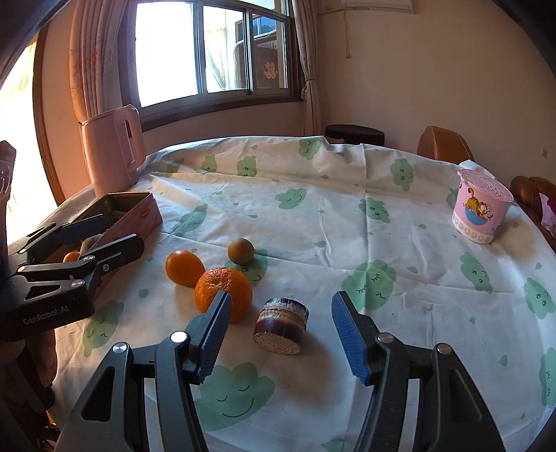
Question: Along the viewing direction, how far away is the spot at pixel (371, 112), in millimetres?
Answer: Around 1873 mm

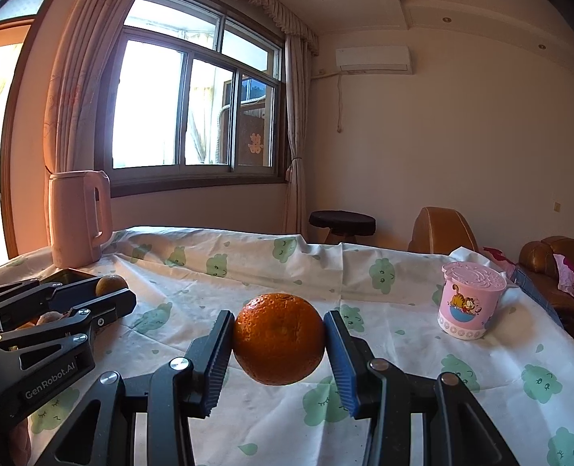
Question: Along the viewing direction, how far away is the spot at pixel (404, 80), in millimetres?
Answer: Around 1923 mm

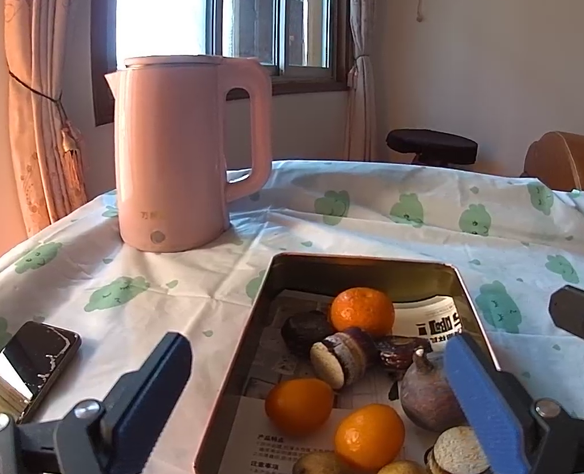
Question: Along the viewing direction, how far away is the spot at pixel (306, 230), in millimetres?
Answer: Around 407 mm

